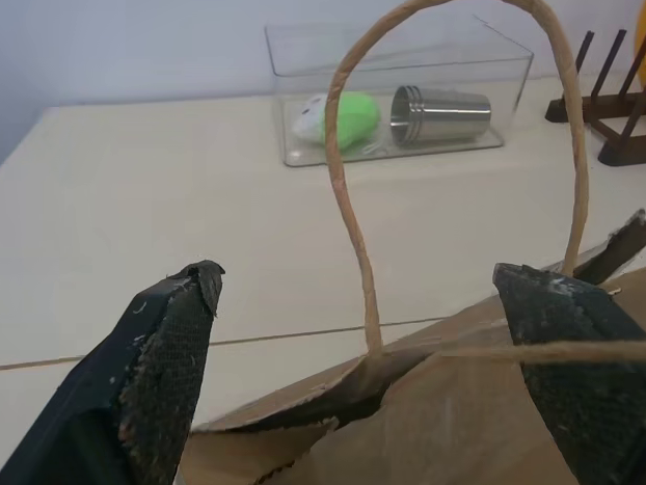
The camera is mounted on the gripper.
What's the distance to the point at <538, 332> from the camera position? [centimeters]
8.3 cm

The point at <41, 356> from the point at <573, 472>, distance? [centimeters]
30.6 cm

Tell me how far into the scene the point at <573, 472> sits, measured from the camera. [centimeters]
7.5 cm

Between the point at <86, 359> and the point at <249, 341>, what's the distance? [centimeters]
21.3 cm

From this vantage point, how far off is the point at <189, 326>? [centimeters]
8.3 cm

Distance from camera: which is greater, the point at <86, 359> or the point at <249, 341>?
The point at <249, 341>

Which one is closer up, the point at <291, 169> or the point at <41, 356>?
The point at <41, 356>

